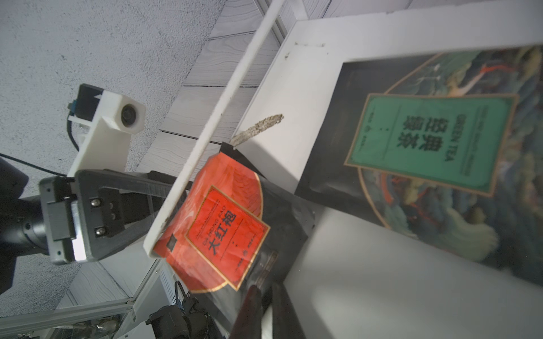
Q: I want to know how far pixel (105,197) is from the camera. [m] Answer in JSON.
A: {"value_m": 0.145}
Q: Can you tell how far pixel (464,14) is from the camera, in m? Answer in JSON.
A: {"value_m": 0.091}
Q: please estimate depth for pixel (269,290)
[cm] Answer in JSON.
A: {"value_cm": 10.1}
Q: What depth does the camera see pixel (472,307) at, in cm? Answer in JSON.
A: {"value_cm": 6.4}
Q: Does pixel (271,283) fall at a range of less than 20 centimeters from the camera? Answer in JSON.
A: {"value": true}
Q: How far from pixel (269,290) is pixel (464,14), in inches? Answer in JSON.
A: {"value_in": 6.2}
